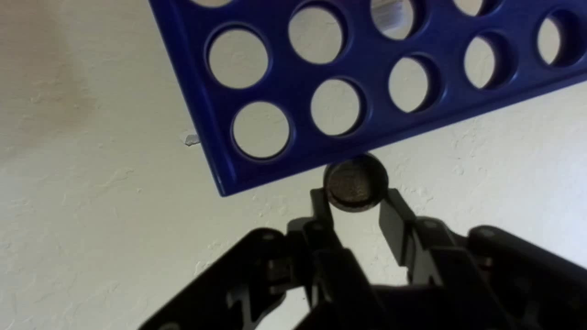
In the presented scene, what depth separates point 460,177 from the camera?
0.347 metres

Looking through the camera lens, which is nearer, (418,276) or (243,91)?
(418,276)

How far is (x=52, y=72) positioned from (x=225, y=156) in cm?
20.9

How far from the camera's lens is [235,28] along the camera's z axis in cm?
14.2

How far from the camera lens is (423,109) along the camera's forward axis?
15.2 cm

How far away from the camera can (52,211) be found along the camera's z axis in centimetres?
27.4

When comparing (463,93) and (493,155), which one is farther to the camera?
(493,155)

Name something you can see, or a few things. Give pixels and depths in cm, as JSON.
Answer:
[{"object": "dark disc", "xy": [352, 182], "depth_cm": 16.8}, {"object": "blue rack", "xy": [370, 69], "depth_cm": 14.4}]

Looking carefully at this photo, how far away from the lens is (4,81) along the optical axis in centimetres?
25.5

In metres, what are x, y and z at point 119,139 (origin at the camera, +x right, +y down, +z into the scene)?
(-0.145, -0.023, 0.277)

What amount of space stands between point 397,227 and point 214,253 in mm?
208

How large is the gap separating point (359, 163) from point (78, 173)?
0.235 m

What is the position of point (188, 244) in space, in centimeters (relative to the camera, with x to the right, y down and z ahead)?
(-9.6, 6.9, 29.9)

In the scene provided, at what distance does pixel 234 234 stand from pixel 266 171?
0.578 feet

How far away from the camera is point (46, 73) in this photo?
0.260 m

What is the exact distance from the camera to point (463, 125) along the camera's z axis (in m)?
0.340

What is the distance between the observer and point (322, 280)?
91 mm

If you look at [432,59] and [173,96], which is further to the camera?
[173,96]
